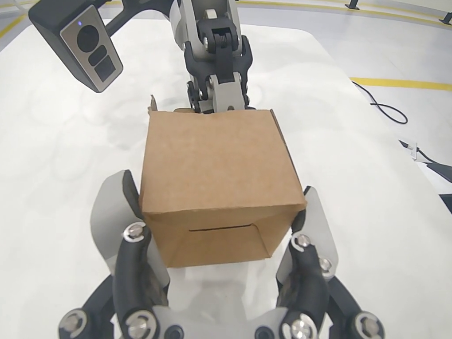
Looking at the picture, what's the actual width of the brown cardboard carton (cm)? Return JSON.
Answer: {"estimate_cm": 8.1}
